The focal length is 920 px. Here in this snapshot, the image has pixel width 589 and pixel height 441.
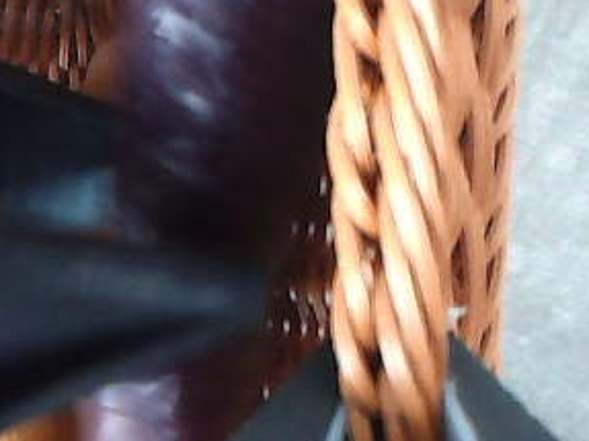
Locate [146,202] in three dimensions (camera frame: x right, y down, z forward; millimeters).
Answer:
(-30, -4, 193)

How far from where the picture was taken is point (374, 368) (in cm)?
11.0

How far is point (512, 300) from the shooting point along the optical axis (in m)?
0.322

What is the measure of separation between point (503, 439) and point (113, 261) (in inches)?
3.12

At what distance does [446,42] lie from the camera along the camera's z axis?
0.108 metres

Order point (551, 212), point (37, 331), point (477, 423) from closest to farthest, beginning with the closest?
point (477, 423)
point (37, 331)
point (551, 212)

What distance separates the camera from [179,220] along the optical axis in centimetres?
19.3

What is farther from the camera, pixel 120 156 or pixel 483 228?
pixel 120 156

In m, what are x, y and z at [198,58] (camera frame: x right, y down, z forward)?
(-0.019, -0.032, 0.184)

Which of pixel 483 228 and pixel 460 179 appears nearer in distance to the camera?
pixel 460 179

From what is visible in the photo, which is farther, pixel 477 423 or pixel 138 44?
pixel 138 44

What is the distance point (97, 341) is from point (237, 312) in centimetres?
3.4

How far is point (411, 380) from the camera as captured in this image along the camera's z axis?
107 millimetres

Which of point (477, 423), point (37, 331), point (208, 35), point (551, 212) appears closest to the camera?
point (477, 423)

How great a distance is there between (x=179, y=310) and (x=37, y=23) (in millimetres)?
150

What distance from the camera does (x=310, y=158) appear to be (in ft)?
0.668

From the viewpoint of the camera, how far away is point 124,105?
0.192 meters

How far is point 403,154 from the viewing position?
0.353ft

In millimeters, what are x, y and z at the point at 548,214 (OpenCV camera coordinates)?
(90, -2, 320)

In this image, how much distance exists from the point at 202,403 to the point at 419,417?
0.092 metres

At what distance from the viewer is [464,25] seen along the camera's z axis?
0.120 meters
